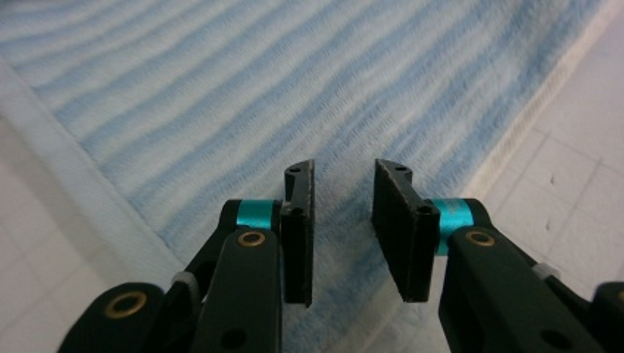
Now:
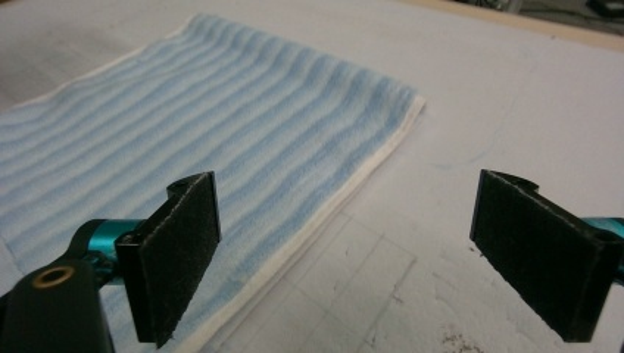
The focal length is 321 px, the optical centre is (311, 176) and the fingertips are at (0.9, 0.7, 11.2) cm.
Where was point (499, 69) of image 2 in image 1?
out of view
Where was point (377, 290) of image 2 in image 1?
[612, 234]
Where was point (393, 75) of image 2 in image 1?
out of view
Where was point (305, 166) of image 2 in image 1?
[477, 64]
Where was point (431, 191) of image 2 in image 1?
out of view
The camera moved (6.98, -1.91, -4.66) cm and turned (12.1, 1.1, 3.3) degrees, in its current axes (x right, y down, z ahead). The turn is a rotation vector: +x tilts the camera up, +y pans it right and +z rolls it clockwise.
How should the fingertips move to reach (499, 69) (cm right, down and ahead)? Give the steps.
Same point in image 1: out of view, so can't triangulate
Depth ≈ 25.6 cm
Right of the camera = (x - centre x) · depth / focal length = (499 - 311) · 25.6 / 321 = 15.0 cm
Down from the camera = (y - centre y) · depth / focal length = (69 - 176) · 25.6 / 321 = -8.5 cm
From the fingertips = (right, down, depth) - fingertips = (15.0, -8.5, 25.6) - (0.9, 0.7, 11.2) = (14.1, -9.2, 14.4) cm
Between the fingers? no
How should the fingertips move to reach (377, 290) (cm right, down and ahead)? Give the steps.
Same point in image 1: (612, 234)
Lens distortion: small
With the camera's turn undone = (612, 234) rotated by (-12.1, -1.1, -3.3) degrees = (622, 288)
Shift in x = 622 - 377 = 245 px
Pixels from centre = 622 - 311 = 311 px
Depth = (focal length · move right - pixels from centre · move ahead) / shift = (321 · 6.98 - 311 · (-4.66)) / 245 = (2240.58 - (-1449.26)) / 245 = 3689.84 / 245 = 15.1 cm
Right of the camera = (x - centre x) · depth / focal length = (377 - 311) · 15.1 / 321 = 3.1 cm
Down from the camera = (y - centre y) · depth / focal length = (290 - 176) · 15.1 / 321 = 5.4 cm
From the fingertips = (right, down, depth) - fingertips = (3.1, 5.4, 15.1) - (0.9, 0.7, 11.2) = (2.2, 4.7, 3.9) cm
Between the fingers? no
